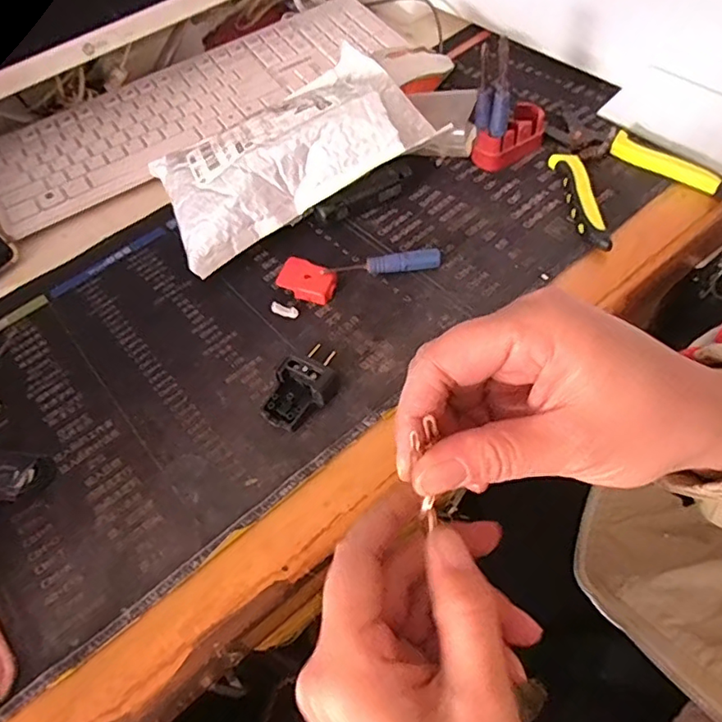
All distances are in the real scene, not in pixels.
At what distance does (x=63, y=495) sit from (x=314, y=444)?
6.28 inches

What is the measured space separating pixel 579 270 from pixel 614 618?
22.7 centimetres

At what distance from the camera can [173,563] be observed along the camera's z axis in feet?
1.030

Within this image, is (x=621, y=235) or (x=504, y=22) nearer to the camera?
(x=621, y=235)

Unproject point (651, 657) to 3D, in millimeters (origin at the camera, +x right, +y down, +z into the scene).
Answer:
(148, 151, 287)

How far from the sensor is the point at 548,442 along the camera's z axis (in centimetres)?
19.7

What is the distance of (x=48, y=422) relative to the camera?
1.227 feet

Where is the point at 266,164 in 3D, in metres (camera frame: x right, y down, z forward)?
(-0.071, -0.147, 0.421)

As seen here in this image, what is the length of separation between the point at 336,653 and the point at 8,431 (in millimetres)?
303

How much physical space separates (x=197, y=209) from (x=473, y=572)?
33.9cm

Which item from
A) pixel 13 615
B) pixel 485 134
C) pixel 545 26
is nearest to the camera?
pixel 13 615

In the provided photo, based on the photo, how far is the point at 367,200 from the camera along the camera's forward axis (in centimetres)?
45.0

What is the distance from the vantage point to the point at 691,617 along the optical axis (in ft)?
0.958

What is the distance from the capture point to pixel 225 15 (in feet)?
2.105

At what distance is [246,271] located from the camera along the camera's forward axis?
0.438 metres

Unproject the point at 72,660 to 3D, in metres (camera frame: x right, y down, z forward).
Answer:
(-0.151, 0.157, 0.289)

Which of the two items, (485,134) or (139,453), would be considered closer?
(139,453)

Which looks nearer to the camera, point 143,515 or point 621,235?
point 143,515

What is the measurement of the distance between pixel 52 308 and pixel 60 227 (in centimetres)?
8.6

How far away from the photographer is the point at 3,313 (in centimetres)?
44.2

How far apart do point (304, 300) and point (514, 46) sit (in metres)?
0.371

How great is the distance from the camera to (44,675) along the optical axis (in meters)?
0.286

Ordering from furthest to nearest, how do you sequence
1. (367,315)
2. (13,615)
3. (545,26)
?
(545,26) → (367,315) → (13,615)
